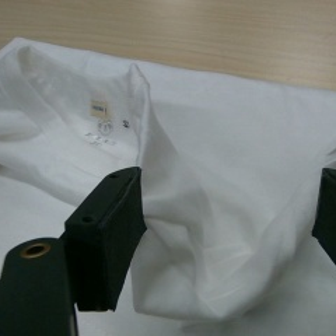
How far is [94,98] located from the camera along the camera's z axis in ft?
0.701

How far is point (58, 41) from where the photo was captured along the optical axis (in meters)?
0.340

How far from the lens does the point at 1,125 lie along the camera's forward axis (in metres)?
0.225

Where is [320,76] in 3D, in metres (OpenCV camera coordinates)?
(0.122, -0.074, 0.232)

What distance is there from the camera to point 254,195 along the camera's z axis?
6.85 inches

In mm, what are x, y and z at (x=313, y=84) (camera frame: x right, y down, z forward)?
(114, -65, 227)

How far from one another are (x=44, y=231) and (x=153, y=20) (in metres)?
0.254

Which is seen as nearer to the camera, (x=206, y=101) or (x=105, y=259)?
(x=105, y=259)

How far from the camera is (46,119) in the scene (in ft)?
0.744

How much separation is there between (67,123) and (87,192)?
0.060 meters

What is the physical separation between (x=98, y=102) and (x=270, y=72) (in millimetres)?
141

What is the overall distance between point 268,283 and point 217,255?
37 millimetres

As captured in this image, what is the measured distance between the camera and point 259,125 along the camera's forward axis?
0.650ft

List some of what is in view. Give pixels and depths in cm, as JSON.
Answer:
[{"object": "shirt", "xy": [234, 140], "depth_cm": 19.7}, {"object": "label", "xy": [98, 108], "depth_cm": 21.4}]

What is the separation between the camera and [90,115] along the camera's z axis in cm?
21.8

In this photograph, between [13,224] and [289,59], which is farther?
[289,59]

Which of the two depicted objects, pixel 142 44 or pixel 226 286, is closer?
pixel 226 286

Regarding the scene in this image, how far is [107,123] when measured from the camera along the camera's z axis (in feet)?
0.701
